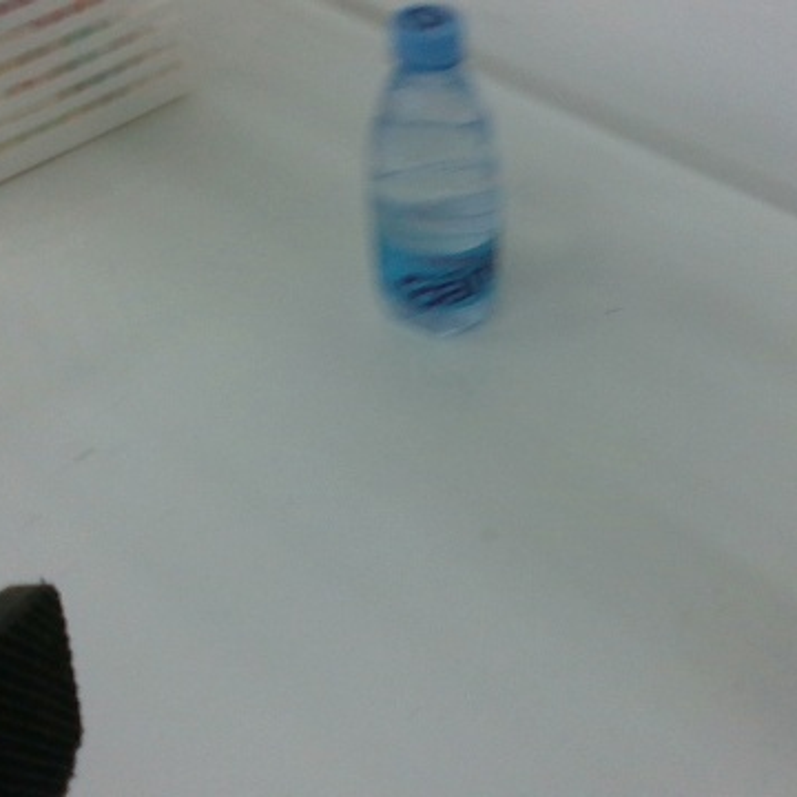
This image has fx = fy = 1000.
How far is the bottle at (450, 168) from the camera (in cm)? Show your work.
Actual span ~ 6.1 cm
Opposite edges: (370, 176), (498, 164)
Apparent span = sqrt((498 - 370)**2 + (176 - 164)**2) = 129 px
Depth = focal length * actual span / apparent span = 1000 * 6.1 / 129 = 47.3 cm
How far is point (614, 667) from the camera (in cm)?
39.6
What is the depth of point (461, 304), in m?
0.512
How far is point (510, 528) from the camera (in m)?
0.442
